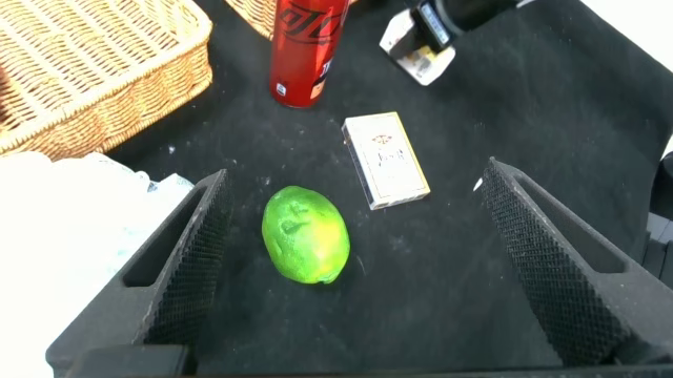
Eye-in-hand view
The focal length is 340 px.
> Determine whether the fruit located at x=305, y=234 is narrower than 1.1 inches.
No
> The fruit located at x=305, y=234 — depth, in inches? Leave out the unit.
9.7
